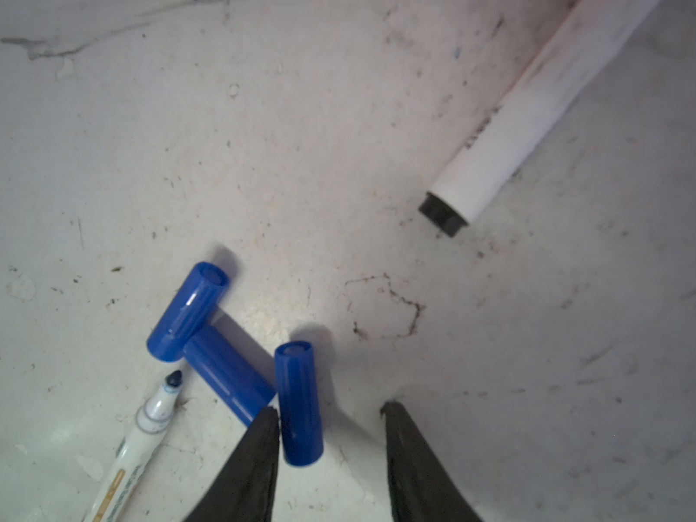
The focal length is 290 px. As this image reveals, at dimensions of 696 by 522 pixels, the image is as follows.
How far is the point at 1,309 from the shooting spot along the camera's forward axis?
0.130 meters

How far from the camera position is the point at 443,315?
91mm

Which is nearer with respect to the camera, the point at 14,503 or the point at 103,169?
the point at 103,169

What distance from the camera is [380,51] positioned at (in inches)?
3.33

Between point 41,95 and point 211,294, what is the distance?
110 mm

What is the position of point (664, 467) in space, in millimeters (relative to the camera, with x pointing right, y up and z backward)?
(84, -52, -86)

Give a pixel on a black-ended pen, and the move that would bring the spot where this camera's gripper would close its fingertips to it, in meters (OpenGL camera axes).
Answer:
(503, 135), offset (0.044, 0.076, 0.025)

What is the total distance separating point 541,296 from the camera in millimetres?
86

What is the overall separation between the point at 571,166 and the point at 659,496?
0.087 m

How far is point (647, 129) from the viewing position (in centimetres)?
7.6

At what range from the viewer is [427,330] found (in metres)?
0.093

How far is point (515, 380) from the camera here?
0.296 ft

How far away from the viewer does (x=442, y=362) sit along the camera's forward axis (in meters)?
0.093

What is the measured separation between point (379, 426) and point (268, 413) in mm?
38

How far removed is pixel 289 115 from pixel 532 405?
0.110 metres

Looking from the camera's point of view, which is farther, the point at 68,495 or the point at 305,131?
the point at 68,495

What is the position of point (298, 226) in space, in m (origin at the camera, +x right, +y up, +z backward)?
(-0.017, 0.011, -0.096)

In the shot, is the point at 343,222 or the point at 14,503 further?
the point at 14,503
